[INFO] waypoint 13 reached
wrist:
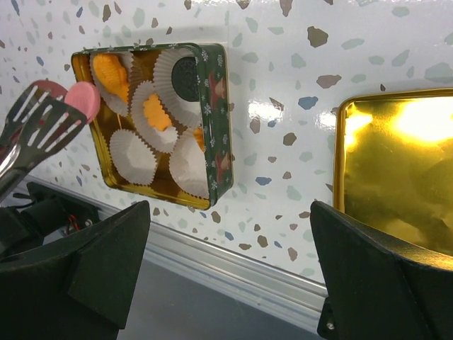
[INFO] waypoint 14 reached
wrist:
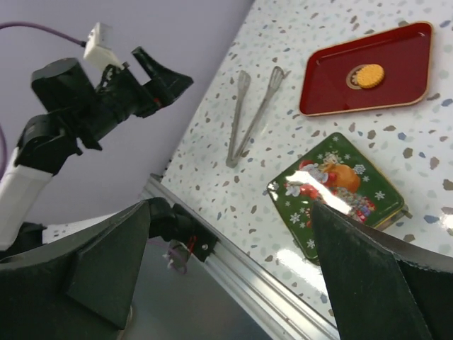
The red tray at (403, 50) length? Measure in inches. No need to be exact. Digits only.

9

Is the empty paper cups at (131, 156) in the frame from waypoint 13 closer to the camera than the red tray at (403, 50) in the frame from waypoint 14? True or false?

true

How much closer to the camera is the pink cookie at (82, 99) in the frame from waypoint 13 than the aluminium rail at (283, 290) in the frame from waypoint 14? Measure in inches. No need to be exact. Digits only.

9

